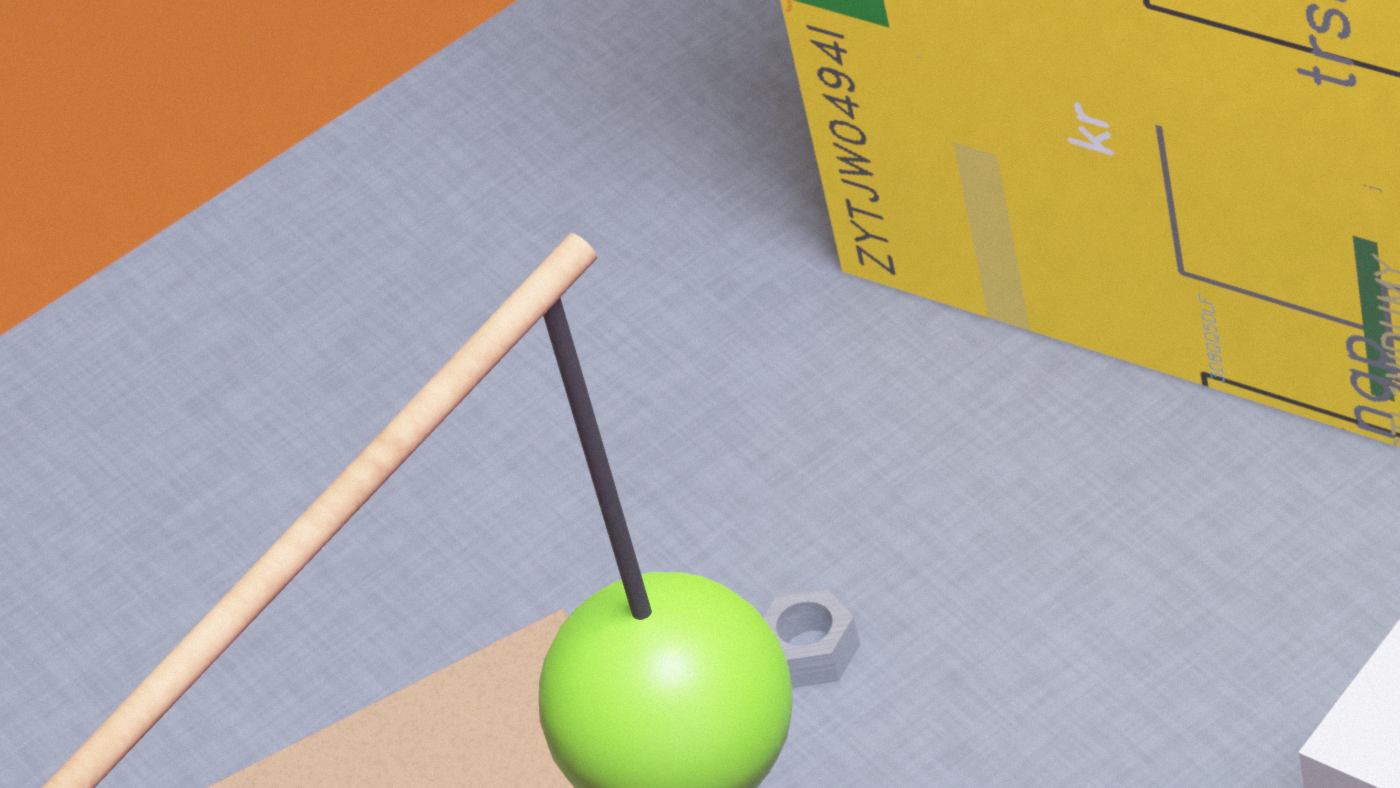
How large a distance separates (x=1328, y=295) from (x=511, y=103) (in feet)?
0.819

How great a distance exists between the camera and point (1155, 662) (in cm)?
104.1

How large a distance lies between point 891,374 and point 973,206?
48mm

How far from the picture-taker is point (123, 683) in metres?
1.092

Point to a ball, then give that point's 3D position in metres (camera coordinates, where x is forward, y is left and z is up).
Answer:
(666, 689), at (0.723, 0.005, -0.045)

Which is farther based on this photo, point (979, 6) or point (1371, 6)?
point (979, 6)

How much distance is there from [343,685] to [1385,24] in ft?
0.934

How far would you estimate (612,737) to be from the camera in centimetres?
72.5

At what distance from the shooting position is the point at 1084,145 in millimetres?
1053

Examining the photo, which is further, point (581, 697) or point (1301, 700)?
point (1301, 700)

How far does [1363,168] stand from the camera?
1.006 meters

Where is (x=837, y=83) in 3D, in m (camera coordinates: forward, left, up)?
(1.086, -0.031, 0.071)

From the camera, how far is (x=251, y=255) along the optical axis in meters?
1.181

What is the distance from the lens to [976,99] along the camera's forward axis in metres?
1.062

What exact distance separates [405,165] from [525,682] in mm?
236

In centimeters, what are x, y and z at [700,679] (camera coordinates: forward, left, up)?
(72.4, 0.0, -4.4)

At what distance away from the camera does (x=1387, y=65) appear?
0.979 meters

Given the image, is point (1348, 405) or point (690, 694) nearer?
point (690, 694)
